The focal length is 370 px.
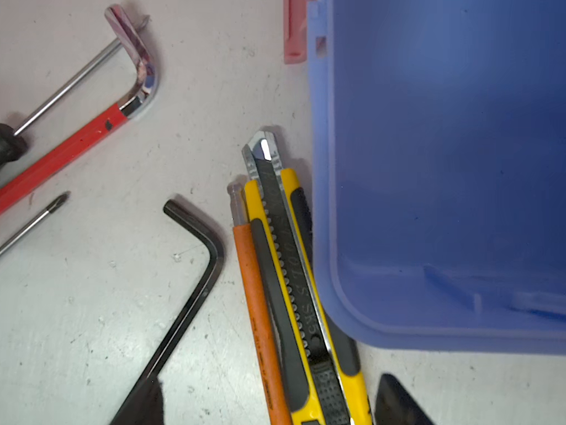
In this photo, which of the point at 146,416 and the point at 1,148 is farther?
the point at 1,148

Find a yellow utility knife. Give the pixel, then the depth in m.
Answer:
(305,313), 0.190 m

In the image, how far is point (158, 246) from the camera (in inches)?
8.13

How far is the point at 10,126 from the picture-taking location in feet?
0.69

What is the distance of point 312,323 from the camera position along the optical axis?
0.622 ft

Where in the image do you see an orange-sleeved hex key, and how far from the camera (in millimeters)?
[262, 313], 193 millimeters

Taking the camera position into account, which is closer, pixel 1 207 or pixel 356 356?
pixel 356 356

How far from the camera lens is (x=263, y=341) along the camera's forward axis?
0.19 meters

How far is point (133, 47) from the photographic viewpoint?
0.19 meters

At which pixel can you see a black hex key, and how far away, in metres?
[200,292], 0.197 metres

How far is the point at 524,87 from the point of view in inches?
7.35

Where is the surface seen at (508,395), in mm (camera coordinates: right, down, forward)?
(109, 83, 194)

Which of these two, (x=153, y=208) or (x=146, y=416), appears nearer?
(x=146, y=416)

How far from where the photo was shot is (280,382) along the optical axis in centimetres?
19.4

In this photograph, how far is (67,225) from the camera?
21.1cm

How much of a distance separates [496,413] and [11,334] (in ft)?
0.87

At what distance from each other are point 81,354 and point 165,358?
0.175 feet

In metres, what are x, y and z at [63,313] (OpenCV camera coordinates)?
(-0.128, 0.054, 0.212)

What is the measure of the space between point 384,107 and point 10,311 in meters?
0.24

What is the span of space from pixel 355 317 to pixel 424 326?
0.073 ft
